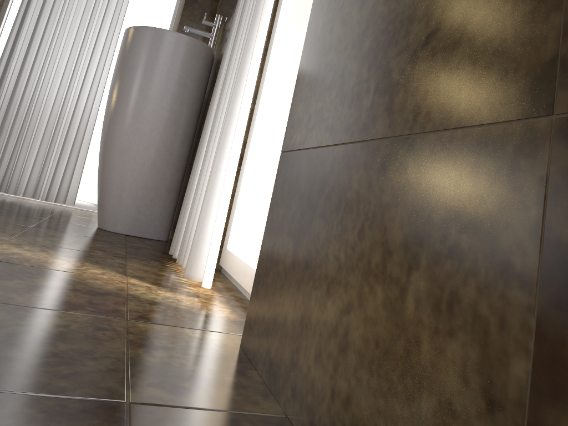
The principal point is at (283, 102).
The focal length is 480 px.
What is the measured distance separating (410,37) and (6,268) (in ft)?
3.29

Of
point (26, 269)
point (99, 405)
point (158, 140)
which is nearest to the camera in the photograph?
point (99, 405)

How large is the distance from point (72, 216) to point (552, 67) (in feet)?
7.94

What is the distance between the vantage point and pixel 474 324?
0.36 meters

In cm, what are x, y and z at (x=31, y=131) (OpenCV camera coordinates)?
(-138, 16, 262)

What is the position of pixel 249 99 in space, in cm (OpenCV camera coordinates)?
(-9, -1, 128)

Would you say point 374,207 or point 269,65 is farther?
point 269,65

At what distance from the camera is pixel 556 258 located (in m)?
0.31

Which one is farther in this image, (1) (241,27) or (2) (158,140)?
(2) (158,140)

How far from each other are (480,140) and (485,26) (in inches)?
4.3

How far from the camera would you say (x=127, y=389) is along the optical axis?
596 mm

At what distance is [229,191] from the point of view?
4.00ft

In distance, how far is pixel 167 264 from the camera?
1554mm

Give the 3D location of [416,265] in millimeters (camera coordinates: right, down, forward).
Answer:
(123, 151, 442)

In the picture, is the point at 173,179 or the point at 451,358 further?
the point at 173,179

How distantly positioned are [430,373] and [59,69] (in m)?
2.74

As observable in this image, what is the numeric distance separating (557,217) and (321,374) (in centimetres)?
37

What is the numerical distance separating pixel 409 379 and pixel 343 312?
14cm

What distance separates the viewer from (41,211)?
2.25m

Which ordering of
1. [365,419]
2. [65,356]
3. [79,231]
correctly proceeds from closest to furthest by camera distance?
[365,419], [65,356], [79,231]

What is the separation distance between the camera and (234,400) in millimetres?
627

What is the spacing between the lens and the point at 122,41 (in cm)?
221

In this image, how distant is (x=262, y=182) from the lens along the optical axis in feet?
5.70
